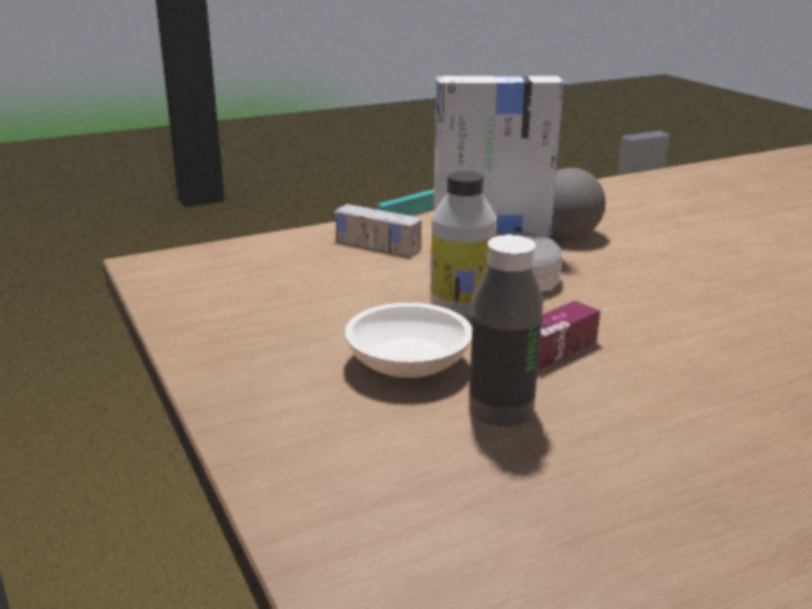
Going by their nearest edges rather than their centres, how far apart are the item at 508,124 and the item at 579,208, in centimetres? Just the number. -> 1.5
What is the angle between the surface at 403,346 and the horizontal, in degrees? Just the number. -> 1
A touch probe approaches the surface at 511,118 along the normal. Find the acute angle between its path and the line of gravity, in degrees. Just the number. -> 90
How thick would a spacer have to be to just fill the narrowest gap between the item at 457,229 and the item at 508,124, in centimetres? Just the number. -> 7.4
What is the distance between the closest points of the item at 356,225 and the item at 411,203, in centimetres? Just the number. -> 4.5
